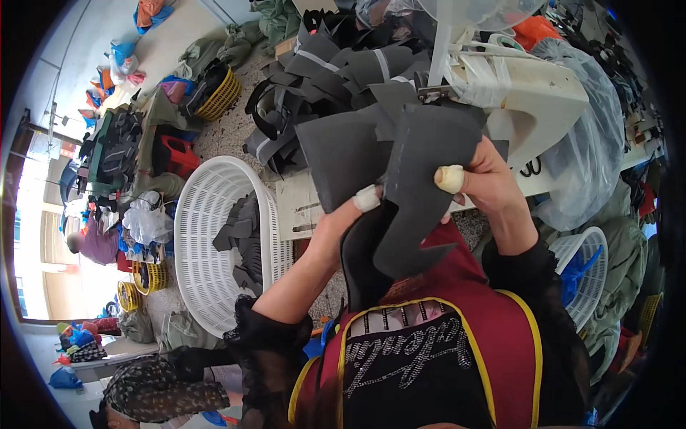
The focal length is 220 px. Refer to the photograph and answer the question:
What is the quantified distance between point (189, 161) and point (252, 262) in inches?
56.83

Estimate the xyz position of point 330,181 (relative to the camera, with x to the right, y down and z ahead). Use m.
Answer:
(-0.008, -0.032, 0.208)

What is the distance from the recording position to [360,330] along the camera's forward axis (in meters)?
0.22

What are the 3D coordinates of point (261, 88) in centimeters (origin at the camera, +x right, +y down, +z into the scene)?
(-19.2, -31.5, 45.4)

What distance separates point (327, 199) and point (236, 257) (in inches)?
32.25

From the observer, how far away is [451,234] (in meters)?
0.57

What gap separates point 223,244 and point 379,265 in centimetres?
79.7

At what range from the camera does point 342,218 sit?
206mm

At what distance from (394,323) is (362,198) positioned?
0.461ft

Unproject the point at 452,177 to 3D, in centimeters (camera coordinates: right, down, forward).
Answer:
(9.3, -3.1, 16.0)

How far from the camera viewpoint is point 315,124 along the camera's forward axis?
0.20 metres

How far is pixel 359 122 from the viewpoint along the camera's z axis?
8.05 inches

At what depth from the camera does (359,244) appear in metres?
0.21

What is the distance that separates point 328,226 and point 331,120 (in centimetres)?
10.5

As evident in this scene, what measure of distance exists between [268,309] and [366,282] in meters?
0.14

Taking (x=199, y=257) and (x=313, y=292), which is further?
(x=199, y=257)

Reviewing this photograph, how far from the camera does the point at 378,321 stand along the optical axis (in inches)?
8.78

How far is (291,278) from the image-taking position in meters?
0.26

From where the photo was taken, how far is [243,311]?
0.980 ft
